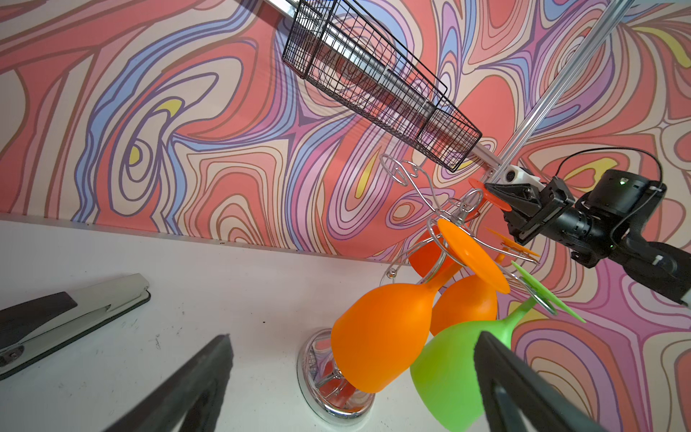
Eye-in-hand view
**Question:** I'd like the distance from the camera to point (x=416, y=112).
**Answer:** 58.1 centimeters

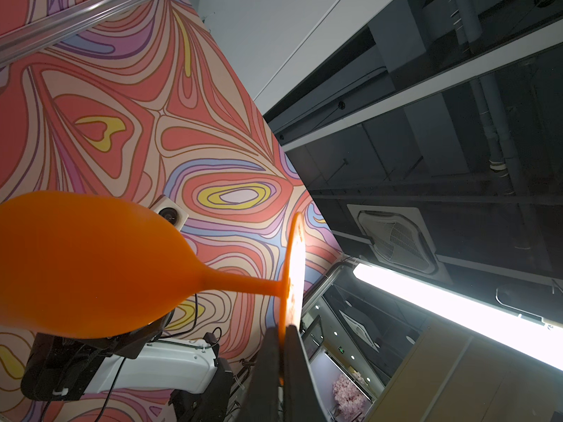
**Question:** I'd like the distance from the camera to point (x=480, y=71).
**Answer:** 117.9 centimeters

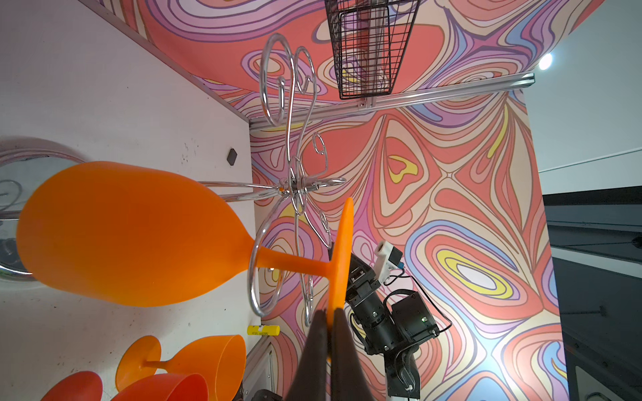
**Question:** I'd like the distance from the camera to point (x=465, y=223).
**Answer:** 72.7 centimeters

